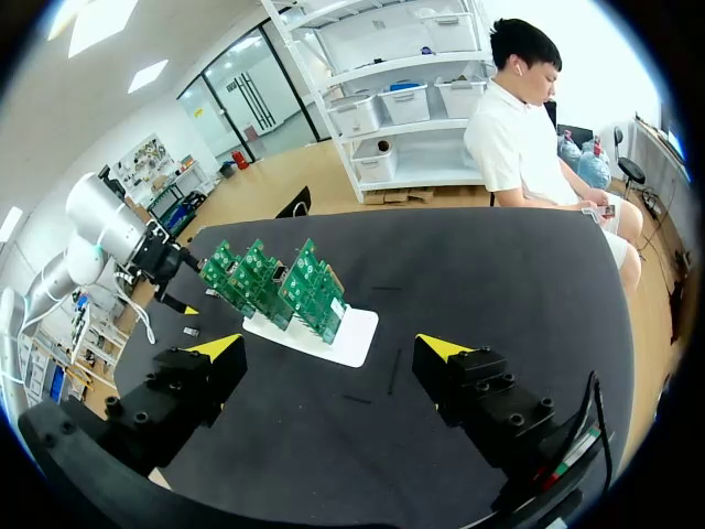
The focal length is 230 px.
Depth-wise, of the surface at (235, 132) and the surface at (401, 153), the nearer is the surface at (401, 153).
For the surface at (267, 360) versus the surface at (438, 355), the deeper object is the surface at (267, 360).
The surface at (322, 138) is at a depth of 3.250 m.
The estimated depth of the surface at (531, 248) from the camera is 0.263 m.
The surface at (401, 358) appears at a camera distance of 0.250 m.
The distance separating the surface at (401, 153) and the surface at (401, 358) is roughly 1.868 m.
